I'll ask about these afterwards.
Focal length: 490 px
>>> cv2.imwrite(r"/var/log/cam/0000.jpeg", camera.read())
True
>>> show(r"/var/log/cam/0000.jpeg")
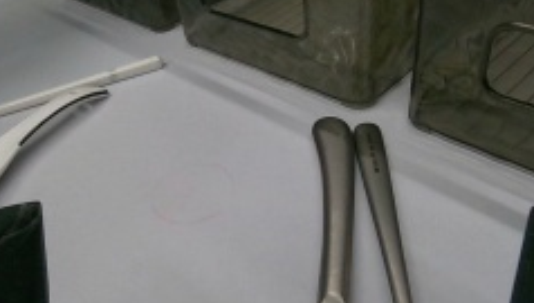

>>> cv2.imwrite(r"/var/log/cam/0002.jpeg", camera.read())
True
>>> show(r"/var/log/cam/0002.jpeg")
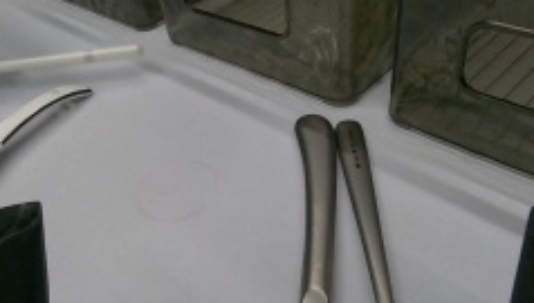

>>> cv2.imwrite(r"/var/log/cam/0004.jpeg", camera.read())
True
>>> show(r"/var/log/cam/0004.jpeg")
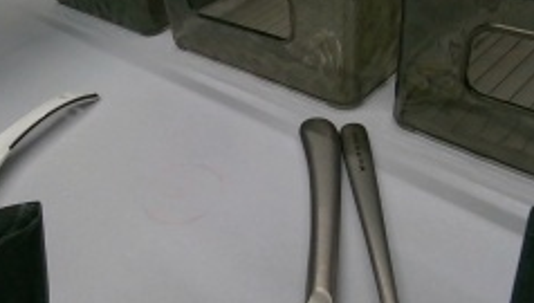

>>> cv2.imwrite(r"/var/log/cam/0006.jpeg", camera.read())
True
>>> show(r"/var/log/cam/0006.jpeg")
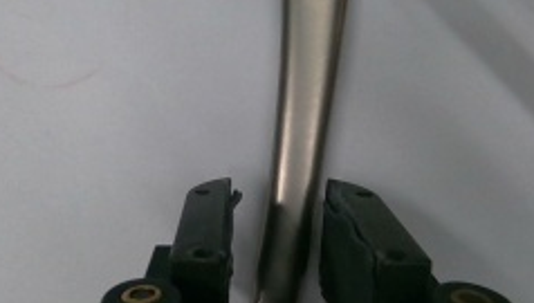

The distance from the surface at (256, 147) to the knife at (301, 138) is 11 mm.
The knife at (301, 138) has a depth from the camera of 113 mm.
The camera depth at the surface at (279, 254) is 111 mm.
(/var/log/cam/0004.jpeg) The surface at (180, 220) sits 213 mm from the camera.
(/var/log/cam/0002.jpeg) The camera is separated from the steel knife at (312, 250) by 188 mm.
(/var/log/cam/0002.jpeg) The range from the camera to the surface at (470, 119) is 215 mm.
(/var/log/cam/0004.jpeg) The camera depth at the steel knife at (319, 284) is 179 mm.
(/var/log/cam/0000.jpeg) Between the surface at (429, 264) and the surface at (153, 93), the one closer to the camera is the surface at (429, 264).
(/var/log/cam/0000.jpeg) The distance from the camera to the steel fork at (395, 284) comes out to 172 mm.
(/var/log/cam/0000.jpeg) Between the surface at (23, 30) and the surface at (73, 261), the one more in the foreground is the surface at (73, 261).
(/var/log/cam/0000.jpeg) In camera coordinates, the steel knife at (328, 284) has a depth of 177 mm.
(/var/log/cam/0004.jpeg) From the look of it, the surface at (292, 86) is 278 mm from the camera.
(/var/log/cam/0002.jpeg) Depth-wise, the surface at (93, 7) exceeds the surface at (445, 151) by 161 mm.
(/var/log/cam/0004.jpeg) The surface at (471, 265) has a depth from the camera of 180 mm.
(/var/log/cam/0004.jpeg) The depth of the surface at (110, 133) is 272 mm.
